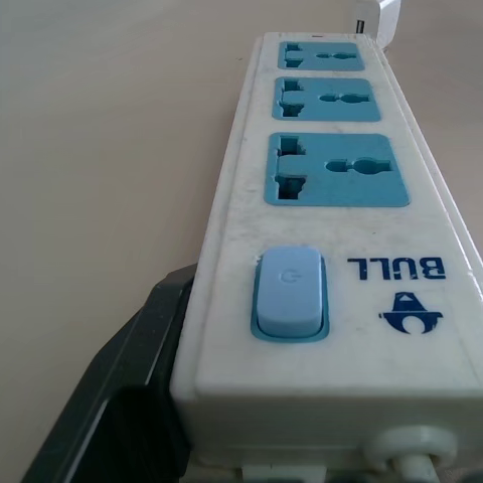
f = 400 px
Set the gripper width for the blue switch at (x=290, y=291): how wide is it? 11 mm
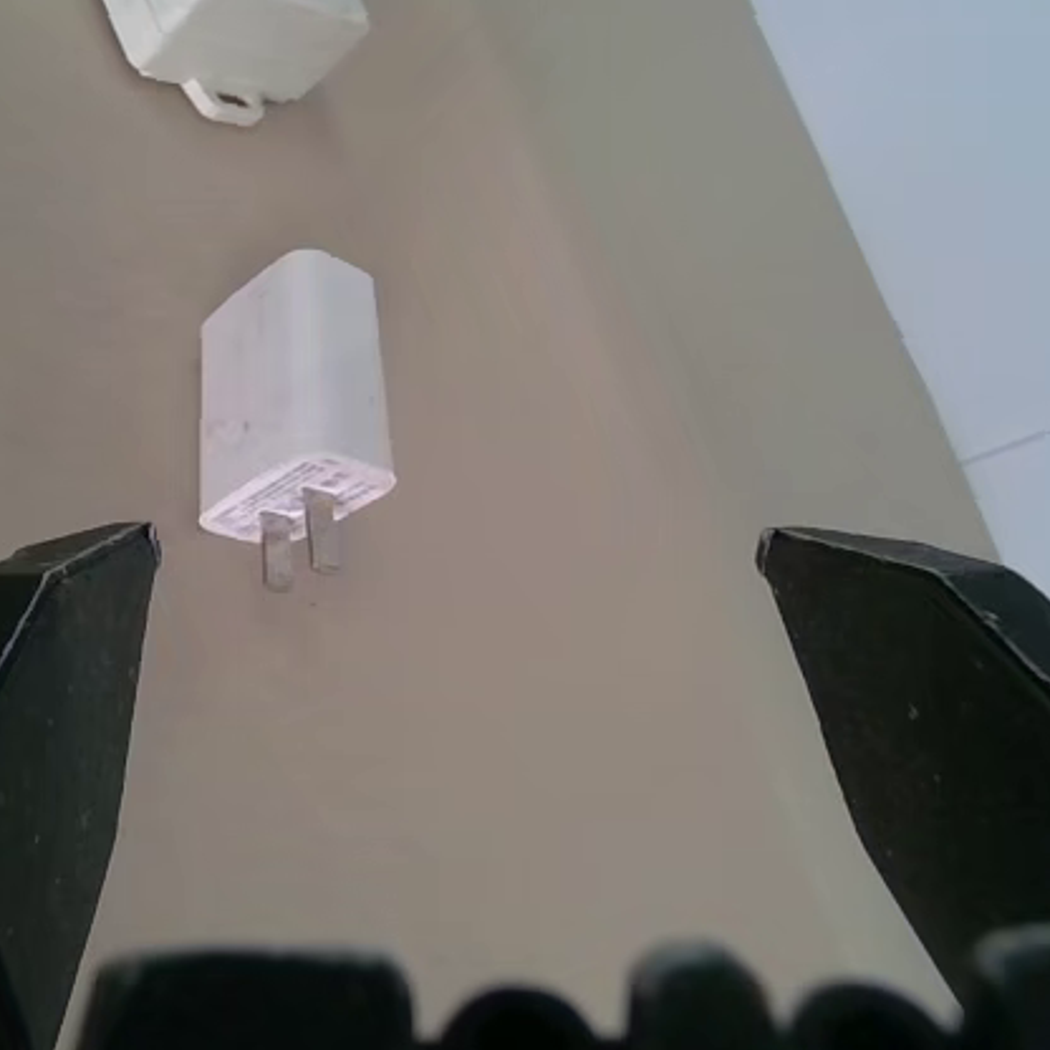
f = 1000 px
Set the gripper width for the white charger at (x=294, y=395): how wide is it? 37 mm
